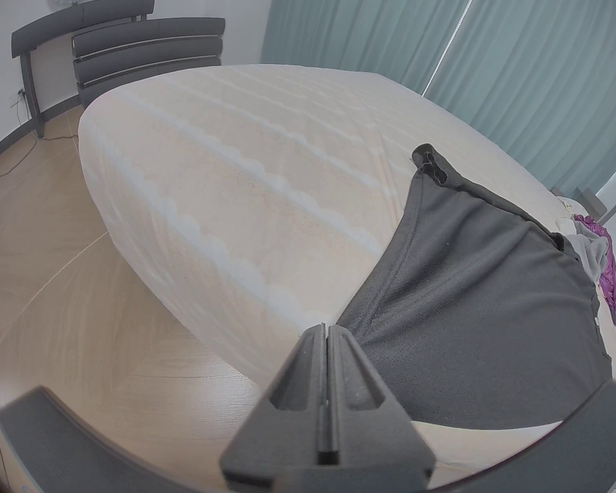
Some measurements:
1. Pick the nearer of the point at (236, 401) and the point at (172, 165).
point at (172, 165)
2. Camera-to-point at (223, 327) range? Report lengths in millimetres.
155
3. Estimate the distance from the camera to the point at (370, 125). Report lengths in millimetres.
304
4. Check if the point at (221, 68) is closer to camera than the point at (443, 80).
yes
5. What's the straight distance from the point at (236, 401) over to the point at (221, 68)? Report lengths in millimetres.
729
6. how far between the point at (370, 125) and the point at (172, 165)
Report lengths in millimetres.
303
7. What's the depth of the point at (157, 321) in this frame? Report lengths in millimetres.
439
